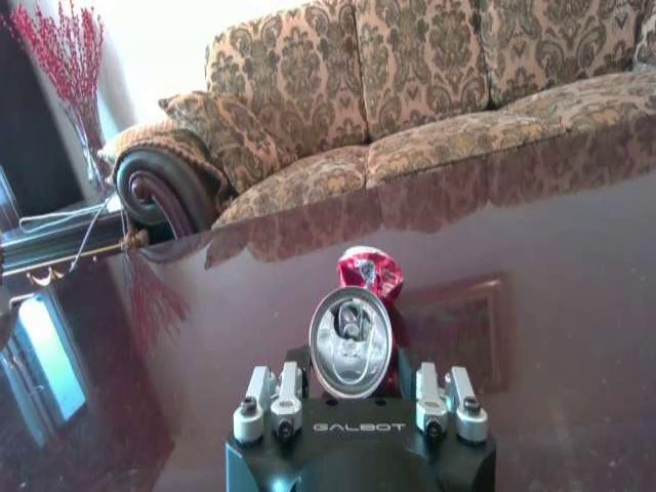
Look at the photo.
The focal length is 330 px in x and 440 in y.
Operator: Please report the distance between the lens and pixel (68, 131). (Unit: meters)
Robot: Around 2.072 meters.
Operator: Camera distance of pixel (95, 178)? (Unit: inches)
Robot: Somewhere near 75.0 inches.
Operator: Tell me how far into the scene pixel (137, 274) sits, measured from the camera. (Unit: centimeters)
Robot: 55.6 centimeters from the camera.
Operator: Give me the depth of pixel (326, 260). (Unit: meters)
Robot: Roughly 0.414 meters.
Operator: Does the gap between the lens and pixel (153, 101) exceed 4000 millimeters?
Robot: No
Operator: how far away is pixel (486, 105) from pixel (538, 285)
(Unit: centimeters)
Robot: My estimate is 129.0 centimeters.
